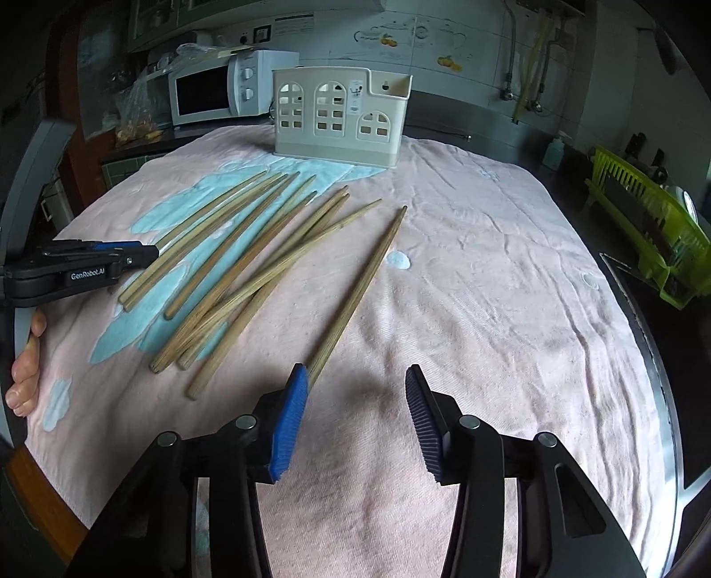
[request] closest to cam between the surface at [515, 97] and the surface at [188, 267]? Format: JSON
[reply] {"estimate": "surface at [188, 267]"}
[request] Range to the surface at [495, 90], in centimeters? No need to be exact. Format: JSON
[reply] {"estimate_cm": 72}
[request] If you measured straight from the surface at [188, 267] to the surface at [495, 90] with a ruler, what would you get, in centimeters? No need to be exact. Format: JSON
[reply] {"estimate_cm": 118}
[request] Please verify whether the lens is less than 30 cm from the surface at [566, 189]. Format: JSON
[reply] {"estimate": false}
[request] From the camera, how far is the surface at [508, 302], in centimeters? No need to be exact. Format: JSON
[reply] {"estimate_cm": 19}
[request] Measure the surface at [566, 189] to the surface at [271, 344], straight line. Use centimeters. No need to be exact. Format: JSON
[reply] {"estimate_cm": 84}
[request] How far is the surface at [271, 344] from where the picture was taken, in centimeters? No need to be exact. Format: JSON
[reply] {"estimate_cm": 15}
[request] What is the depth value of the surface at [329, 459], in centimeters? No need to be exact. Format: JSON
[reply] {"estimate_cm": 11}
